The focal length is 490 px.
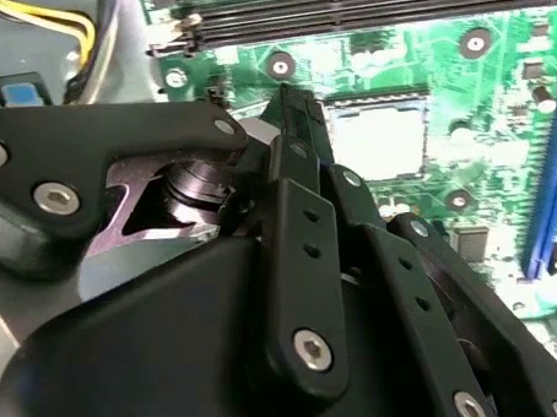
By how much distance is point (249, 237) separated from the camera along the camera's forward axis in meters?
0.096

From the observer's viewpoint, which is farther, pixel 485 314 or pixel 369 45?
pixel 369 45

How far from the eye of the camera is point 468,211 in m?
0.237

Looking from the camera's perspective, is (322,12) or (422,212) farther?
(422,212)

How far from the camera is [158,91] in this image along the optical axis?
21.5 centimetres

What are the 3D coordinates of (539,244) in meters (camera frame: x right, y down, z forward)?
(0.123, 0.017, 0.235)

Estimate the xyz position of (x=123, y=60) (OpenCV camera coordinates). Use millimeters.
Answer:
(-67, -64, 206)

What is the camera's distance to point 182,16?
0.577 ft

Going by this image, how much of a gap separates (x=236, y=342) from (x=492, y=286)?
23.0cm

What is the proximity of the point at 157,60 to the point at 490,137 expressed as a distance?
0.481ft

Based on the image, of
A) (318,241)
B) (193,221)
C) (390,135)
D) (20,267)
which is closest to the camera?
(20,267)

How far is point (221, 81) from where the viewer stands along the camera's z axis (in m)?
0.201

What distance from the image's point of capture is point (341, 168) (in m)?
0.142

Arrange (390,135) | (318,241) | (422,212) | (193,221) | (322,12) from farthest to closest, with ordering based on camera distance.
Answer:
(422,212) > (390,135) > (322,12) > (193,221) > (318,241)

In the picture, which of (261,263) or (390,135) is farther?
(390,135)

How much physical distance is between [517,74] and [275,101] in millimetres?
102

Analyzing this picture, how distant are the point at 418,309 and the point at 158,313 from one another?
0.049m

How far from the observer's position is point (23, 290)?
71mm

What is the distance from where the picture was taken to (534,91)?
0.196m

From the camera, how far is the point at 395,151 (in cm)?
21.1

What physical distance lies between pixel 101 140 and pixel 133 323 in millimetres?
40

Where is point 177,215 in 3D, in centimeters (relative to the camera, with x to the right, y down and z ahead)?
(-2.4, 0.2, 11.7)

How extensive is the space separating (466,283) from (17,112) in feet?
0.343
